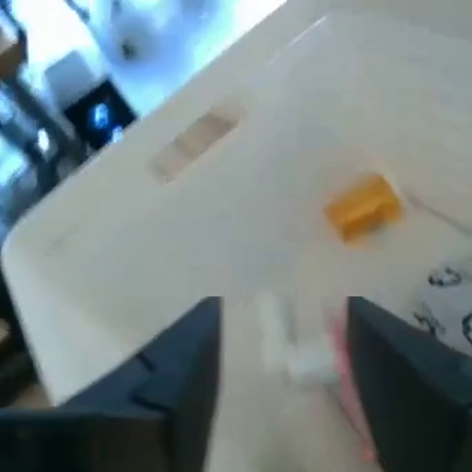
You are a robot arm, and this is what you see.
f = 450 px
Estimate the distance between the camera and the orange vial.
40.9 centimetres

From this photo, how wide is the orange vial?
4.7 centimetres

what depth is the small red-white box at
36.7 centimetres

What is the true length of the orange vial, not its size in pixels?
6.6 centimetres

